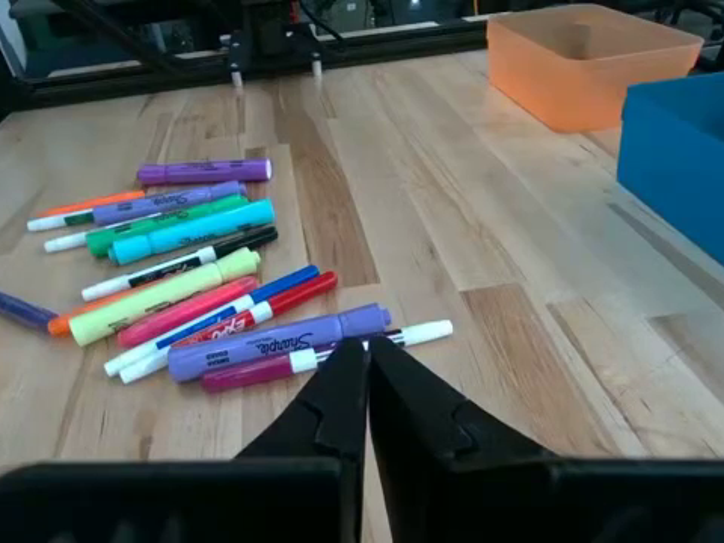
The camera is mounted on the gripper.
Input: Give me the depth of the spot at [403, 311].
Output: 29.9 centimetres.
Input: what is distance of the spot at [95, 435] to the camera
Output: 23.6 centimetres.
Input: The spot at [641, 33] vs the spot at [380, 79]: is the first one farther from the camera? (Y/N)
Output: N.
